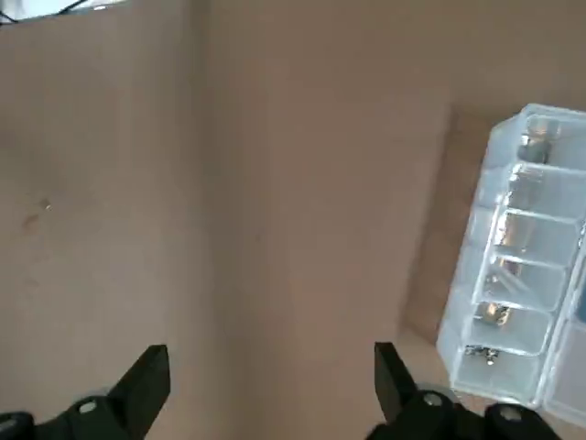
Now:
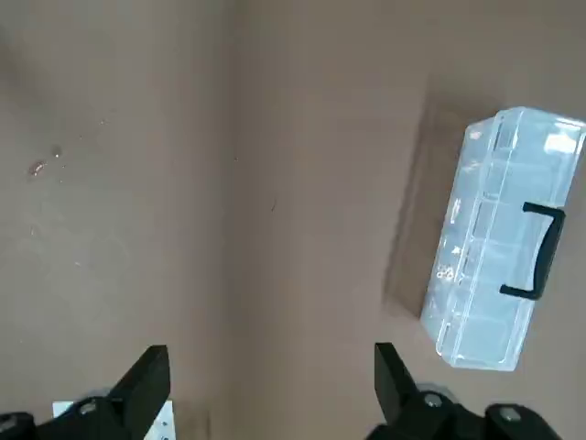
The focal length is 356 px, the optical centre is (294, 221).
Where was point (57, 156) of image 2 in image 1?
[47, 207]
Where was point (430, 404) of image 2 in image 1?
on the gripper
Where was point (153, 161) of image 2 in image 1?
[133, 203]
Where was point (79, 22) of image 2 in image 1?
[53, 78]
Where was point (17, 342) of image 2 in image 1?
[24, 396]
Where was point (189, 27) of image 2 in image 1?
[154, 66]
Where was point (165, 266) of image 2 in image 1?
[156, 308]
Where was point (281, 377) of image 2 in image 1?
[288, 420]
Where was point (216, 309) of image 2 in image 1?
[211, 350]
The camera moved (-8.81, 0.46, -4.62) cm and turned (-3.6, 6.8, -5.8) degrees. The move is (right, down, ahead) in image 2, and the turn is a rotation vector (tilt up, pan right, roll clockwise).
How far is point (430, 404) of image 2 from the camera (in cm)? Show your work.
Match in image 1: it moves with the camera, so can't triangulate
Depth ≈ 9.4 cm
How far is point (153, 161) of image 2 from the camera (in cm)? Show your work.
Match in image 1: (133, 203)
Lens distortion: small
Without the rotation = (133, 203) rotated by (3.6, -6.8, 5.8) degrees = (82, 159)
Disparity in x = 82 - 153 = -71 px
Pixels from centre = 82 - 294 = -212 px
Depth = (focal length × move right - pixels from centre × move ahead) / disparity = (356 × (-8.81) - (-212) × (-4.62)) / (-71) = (-3136.36 - 979.44) / (-71) = -4115.8 / (-71) = 58.0 cm
